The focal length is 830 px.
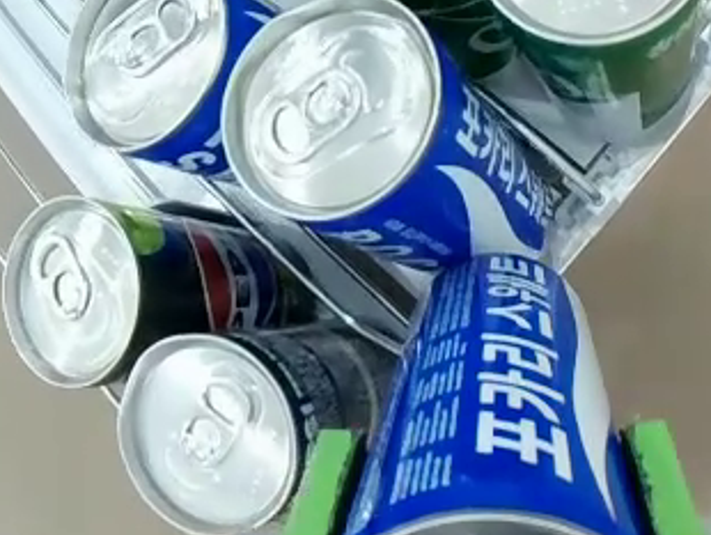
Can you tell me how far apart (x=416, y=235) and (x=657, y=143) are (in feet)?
0.441

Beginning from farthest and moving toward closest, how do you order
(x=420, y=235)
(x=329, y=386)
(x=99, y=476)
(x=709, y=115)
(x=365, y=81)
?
(x=99, y=476)
(x=709, y=115)
(x=329, y=386)
(x=420, y=235)
(x=365, y=81)

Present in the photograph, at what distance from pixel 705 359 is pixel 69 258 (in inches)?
8.49

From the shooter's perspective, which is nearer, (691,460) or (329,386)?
(329,386)

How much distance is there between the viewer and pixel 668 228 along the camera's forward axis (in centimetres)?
28.4

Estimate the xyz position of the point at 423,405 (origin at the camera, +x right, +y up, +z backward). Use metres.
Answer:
(0.011, -0.023, -0.136)

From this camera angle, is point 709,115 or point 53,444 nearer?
point 709,115

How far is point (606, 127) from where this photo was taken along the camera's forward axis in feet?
0.799

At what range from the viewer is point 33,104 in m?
0.383

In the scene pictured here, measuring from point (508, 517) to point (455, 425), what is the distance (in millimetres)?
24

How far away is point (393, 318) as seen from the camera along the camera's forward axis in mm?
310

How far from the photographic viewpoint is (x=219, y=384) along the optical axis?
20.3 centimetres

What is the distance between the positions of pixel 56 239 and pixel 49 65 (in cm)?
19.0

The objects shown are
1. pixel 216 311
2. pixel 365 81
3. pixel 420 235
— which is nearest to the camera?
pixel 365 81

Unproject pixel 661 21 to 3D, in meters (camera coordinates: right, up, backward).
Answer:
(0.061, 0.049, -0.153)

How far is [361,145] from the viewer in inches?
6.52

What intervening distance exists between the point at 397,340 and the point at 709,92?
0.486 feet

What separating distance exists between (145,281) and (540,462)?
131 mm

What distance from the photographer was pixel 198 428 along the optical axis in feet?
0.678

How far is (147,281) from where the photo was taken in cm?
21.6

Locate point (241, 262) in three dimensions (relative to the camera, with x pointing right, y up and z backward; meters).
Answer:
(-0.037, 0.001, -0.265)

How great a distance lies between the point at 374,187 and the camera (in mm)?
165

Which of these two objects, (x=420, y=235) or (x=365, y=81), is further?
(x=420, y=235)
